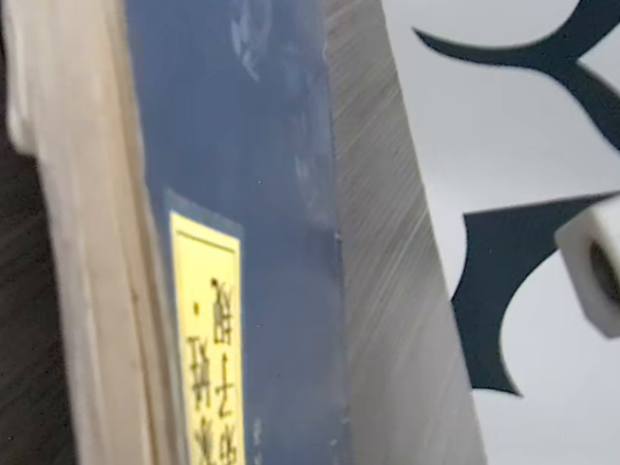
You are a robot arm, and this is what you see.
Q1. Depth of the surface at x=63, y=187 from the viewer?
A1. 7.0 centimeters

Q2. Which one's nearer, the surface at x=383, y=212 or the surface at x=460, y=406?
A2. the surface at x=383, y=212

Q3. Tell me how far it is between the surface at x=63, y=187 and the surface at x=460, y=406.
A3. 28.0 centimeters

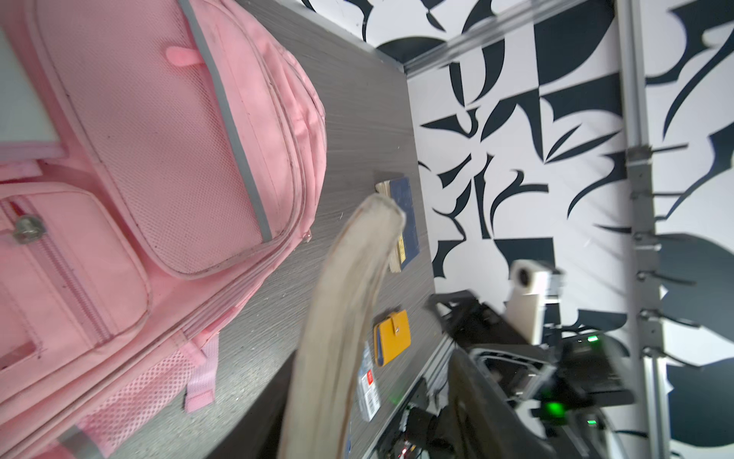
Q4. Depth of the surface at x=555, y=184 from the viewer?
A4. 59.4 centimeters

Q5. Which one's nearer, the surface at x=493, y=15 or the surface at x=518, y=308?
A5. the surface at x=518, y=308

Q6. Tell me how far it is between the surface at x=178, y=165 and the surface at x=518, y=308.
A6. 37.1 centimeters

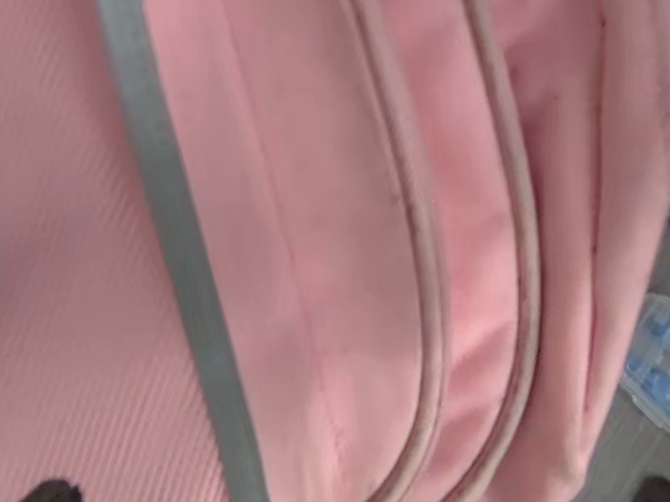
Q7. Depth of the surface at x=482, y=311 from the viewer?
A7. 15.3 centimeters

Q8. Tell me how far it is between the surface at x=600, y=278 and the surface at x=72, y=13.
A8. 14.3 centimeters

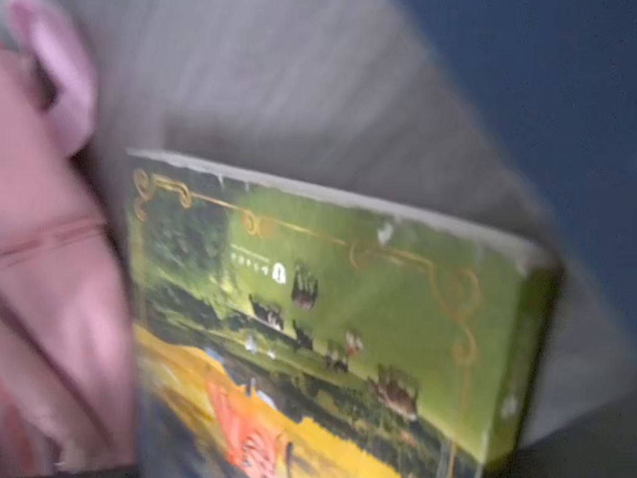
Q9. Depth of the surface at x=338, y=88 from the viewer?
A9. 10.8 centimeters

Q10. Tell me how far it is between the surface at x=247, y=371 and the surface at x=338, y=88.
A10. 8.1 centimeters

